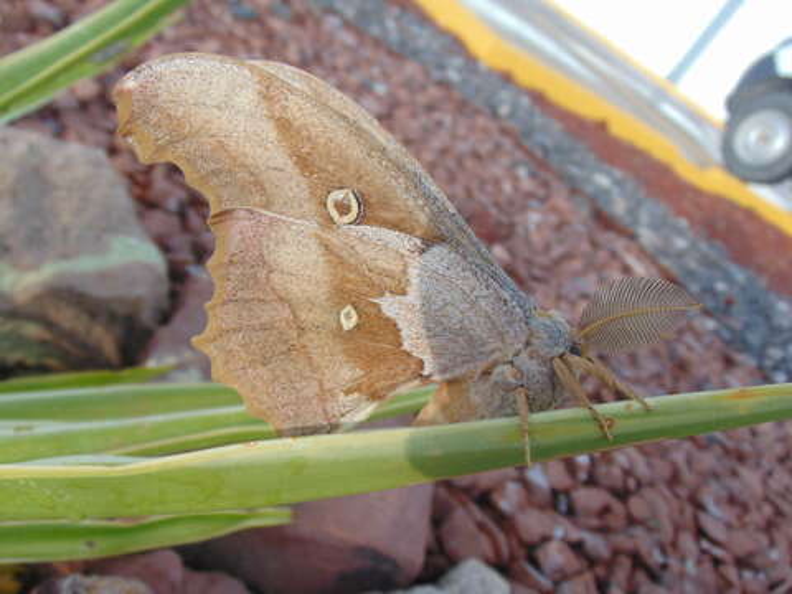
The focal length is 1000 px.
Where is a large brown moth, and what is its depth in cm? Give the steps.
Location: (357, 258)
Edge pixels: (114, 94), (604, 426)
Apparent size = sqrt((604 - 114)^2 + (426 - 94)^2) = 592 px
Actual size: about 8.0 cm
Depth = focal length * actual size / apparent size = 1000 * 8.0 / 592 = 13.5 cm
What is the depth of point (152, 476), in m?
0.099
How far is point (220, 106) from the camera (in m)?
0.124
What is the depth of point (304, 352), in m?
0.138
